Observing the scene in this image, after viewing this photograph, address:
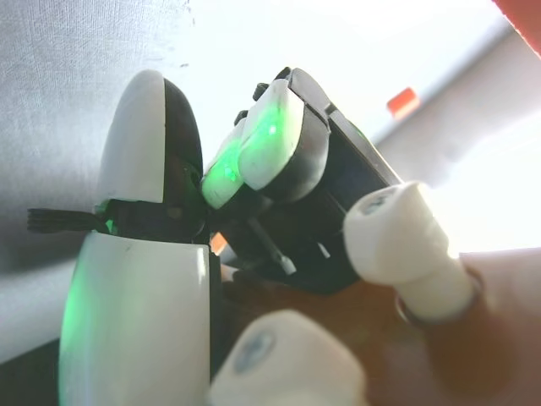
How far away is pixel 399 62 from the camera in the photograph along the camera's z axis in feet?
0.742

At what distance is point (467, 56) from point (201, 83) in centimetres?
29.6

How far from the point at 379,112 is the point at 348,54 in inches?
5.35

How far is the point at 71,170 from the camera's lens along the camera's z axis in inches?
5.75

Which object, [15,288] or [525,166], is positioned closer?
[15,288]

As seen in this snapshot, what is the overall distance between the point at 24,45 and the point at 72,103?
29 mm

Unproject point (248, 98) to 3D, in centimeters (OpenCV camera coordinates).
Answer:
(-2.3, -6.9, 16.8)

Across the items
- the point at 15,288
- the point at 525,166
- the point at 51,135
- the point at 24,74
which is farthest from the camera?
the point at 525,166

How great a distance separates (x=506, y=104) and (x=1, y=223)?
17.70 inches

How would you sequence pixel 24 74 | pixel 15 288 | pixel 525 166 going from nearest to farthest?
pixel 24 74, pixel 15 288, pixel 525 166

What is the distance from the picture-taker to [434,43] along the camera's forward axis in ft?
0.755

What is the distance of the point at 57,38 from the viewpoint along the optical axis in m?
0.090

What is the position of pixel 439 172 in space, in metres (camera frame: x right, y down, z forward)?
(0.217, -0.053, 0.387)

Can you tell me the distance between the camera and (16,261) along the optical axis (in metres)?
0.195

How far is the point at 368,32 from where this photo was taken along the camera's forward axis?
0.173m

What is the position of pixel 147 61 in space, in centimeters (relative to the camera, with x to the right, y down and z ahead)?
(-5.9, -6.3, 11.5)

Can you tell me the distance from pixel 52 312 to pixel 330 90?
0.411 metres

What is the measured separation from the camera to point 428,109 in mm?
360

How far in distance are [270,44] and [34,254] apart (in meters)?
0.221

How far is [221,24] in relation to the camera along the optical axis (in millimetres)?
117

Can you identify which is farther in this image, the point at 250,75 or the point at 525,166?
the point at 525,166

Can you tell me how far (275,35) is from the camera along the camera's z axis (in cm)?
13.8

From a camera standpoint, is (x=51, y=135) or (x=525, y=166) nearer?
(x=51, y=135)
